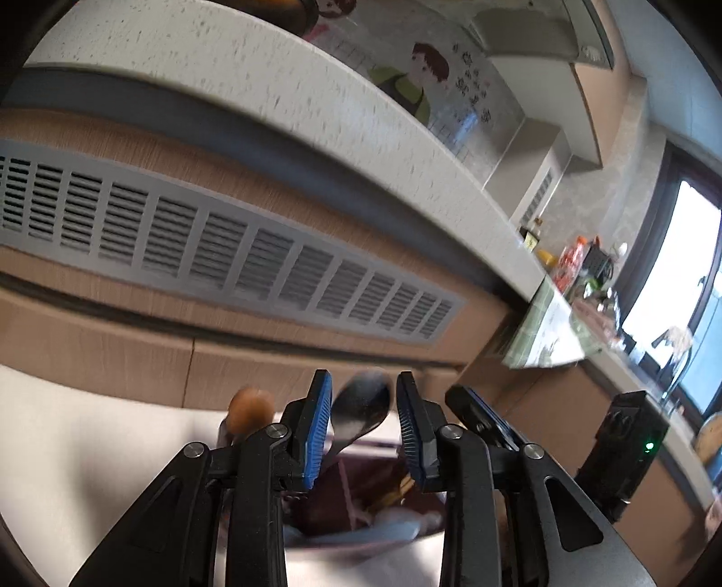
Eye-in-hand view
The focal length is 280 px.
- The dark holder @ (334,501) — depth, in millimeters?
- 173 mm.
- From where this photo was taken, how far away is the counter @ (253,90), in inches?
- 4.2 in.
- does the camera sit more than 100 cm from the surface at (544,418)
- No.
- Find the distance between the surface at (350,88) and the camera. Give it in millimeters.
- 127 mm.
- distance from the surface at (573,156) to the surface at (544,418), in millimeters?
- 1109 mm.
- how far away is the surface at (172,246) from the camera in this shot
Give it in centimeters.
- 15.4 cm.
